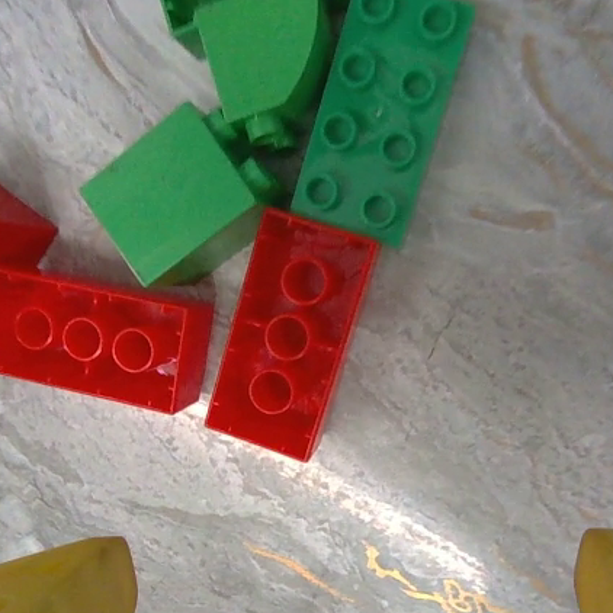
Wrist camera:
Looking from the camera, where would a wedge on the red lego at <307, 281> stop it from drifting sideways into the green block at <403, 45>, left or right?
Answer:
Right.
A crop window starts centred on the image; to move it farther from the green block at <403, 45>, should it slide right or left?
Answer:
Left.
